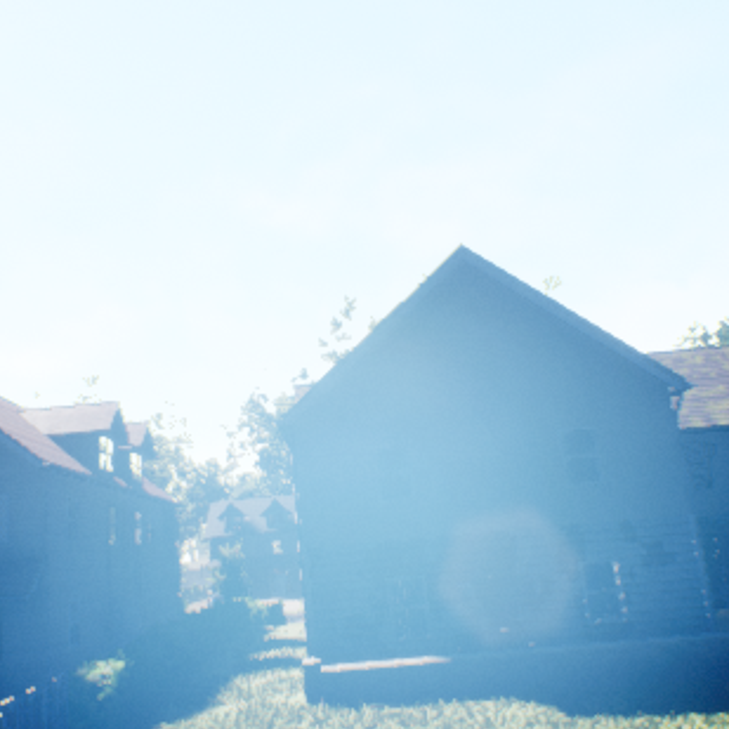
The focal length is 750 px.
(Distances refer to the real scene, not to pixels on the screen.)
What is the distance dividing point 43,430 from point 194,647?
11.3 metres

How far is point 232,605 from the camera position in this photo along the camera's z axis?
3540 centimetres

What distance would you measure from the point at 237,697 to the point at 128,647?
3.53 m

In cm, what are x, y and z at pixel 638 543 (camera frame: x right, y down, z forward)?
(704, 478, 2010)

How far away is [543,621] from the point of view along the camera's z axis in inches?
769

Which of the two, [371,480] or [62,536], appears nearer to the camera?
[371,480]

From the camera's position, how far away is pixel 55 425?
99.5 feet

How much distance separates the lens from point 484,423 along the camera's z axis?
2077 centimetres

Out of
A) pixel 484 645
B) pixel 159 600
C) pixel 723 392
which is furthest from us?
pixel 159 600

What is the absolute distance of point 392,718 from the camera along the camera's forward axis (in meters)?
14.8

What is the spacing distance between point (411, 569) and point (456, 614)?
1587 millimetres

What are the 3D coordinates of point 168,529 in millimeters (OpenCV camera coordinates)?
(-10868, 9289, 40444)

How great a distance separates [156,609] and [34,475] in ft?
50.4

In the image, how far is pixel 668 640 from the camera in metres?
17.1

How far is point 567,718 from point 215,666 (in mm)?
14176

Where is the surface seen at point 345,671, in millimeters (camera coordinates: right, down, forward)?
(-468, 6942, 16618)

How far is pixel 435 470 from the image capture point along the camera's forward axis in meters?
20.4

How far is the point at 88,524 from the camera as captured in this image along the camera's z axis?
27.3 m

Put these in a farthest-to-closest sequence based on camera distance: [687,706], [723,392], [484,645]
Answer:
[723,392] → [484,645] → [687,706]

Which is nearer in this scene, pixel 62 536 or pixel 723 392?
pixel 62 536

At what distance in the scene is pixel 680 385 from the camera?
67.9ft

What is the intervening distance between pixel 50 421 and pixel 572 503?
21.4 metres

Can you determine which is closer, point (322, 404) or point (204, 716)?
point (204, 716)
